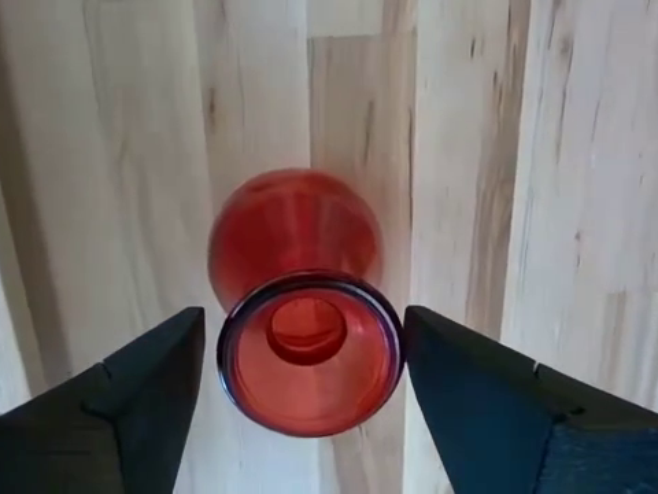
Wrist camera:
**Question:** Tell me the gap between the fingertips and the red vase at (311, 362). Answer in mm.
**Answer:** 9

